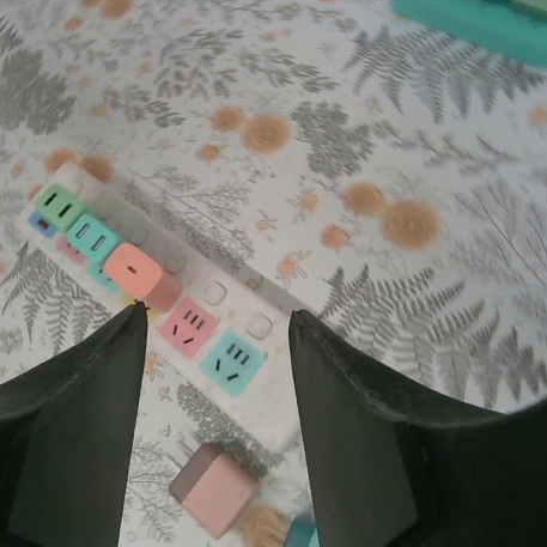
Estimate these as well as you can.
Query: If some code reports x(the plug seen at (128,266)) > x(the white socket strip) for this photo, which way across the image, left or right, does its x-axis run?
Result: Left
Query: Moving the center of a region of interest from the white socket strip over to the plug, is the horizontal move to the right or left?
Result: Left
Query: With a dark bar growing down from the image's top, would the white socket strip stay uncovered longer than the plug?
Result: Yes
